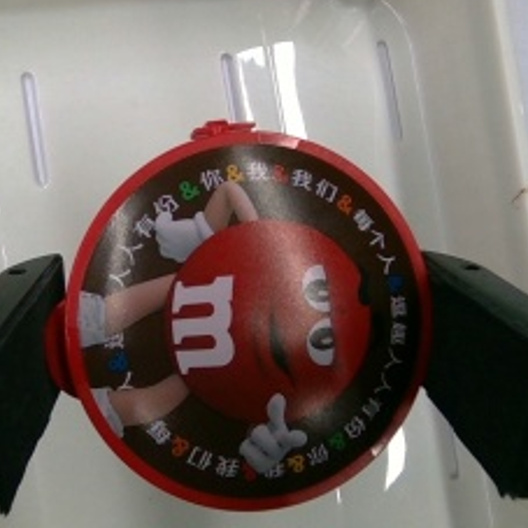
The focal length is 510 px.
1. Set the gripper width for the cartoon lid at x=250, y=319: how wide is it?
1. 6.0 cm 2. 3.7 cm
1. 6.0 cm
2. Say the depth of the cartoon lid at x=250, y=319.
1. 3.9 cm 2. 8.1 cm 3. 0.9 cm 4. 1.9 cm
2. 8.1 cm
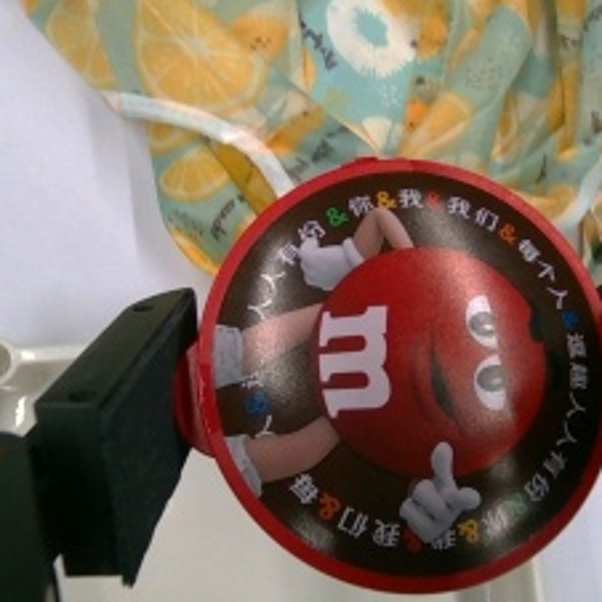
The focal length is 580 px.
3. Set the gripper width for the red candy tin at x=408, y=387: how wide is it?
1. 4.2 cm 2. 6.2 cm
2. 6.2 cm
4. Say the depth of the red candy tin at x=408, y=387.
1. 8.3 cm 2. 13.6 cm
1. 8.3 cm
